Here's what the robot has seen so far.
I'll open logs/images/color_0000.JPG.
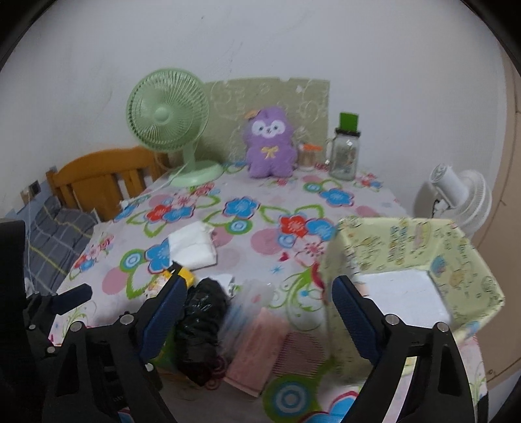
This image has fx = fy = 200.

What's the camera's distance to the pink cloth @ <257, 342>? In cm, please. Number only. 17.3
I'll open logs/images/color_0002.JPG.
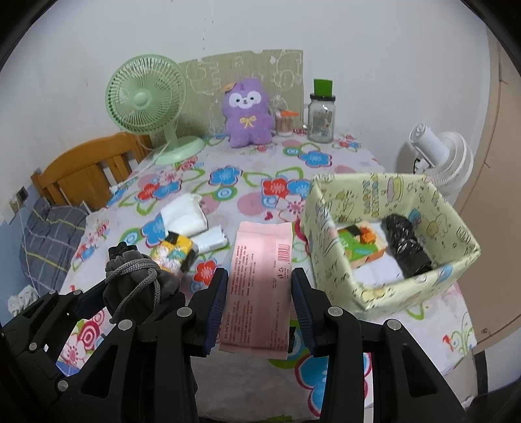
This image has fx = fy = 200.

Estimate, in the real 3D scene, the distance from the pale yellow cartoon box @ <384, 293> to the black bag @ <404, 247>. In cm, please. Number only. 14.6
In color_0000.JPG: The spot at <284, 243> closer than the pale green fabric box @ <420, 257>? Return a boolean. False
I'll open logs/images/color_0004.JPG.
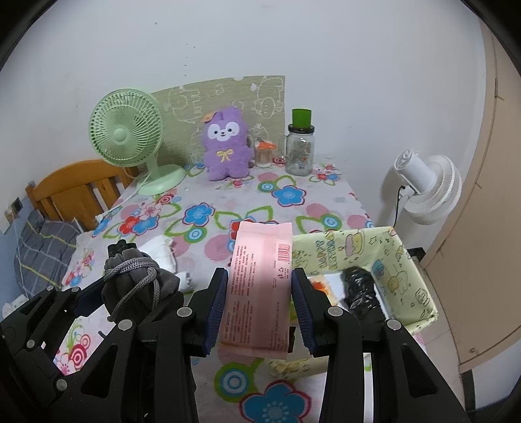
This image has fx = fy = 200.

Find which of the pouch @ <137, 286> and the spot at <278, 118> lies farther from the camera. spot at <278, 118>
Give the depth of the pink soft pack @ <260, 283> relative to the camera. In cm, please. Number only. 11.6
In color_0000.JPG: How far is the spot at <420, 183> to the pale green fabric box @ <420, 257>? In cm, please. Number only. 62.8
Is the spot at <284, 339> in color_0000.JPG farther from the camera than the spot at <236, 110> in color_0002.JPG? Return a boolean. False
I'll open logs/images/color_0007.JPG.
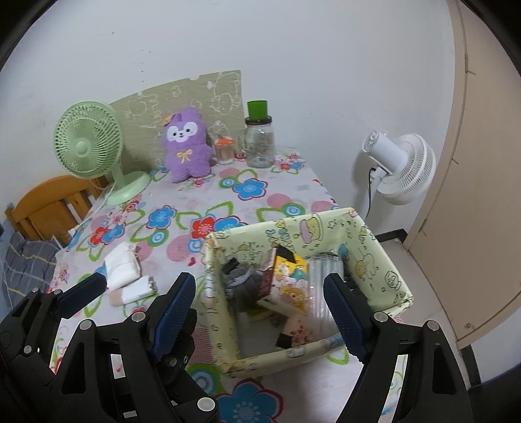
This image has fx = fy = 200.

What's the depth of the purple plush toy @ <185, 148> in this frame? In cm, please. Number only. 49.2
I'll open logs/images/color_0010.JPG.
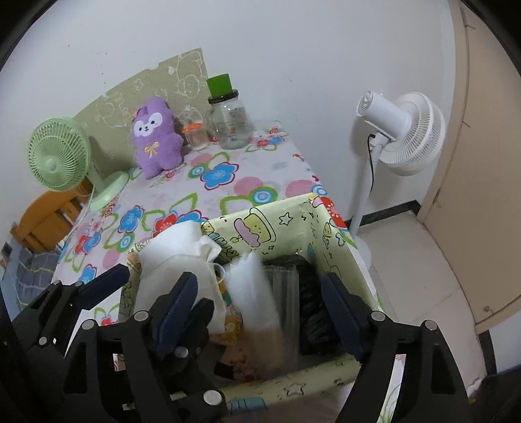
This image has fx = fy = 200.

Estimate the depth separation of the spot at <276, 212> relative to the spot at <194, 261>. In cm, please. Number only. 3.7
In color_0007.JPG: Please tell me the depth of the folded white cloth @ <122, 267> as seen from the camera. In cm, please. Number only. 28.7
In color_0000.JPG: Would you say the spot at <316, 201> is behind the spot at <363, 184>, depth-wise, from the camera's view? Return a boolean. False
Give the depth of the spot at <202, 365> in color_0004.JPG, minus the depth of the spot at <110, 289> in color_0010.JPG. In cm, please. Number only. 9.0
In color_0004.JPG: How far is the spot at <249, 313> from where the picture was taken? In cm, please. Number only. 10.7
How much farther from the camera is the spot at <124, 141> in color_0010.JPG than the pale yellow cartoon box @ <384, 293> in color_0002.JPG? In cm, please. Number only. 38.5
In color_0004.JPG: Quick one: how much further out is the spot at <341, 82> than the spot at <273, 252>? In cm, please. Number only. 35.3
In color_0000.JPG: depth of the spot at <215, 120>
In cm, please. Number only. 58.1
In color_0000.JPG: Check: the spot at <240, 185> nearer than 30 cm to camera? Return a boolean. False
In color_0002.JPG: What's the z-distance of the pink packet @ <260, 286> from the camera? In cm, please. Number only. 11.6
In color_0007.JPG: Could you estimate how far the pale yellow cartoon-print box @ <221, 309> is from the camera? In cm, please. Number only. 18.0
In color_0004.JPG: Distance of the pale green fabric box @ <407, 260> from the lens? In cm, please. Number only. 20.3
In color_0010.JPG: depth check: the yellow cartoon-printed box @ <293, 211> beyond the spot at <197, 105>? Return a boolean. False
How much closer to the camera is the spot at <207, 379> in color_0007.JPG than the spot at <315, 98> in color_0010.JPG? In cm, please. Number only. 33.9
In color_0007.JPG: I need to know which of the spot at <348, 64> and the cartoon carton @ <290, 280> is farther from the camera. spot at <348, 64>
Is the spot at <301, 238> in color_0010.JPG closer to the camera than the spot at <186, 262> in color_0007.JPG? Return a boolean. True
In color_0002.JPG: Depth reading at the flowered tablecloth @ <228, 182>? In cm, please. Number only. 41.1
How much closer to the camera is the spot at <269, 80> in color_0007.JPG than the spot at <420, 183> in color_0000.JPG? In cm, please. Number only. 10.7
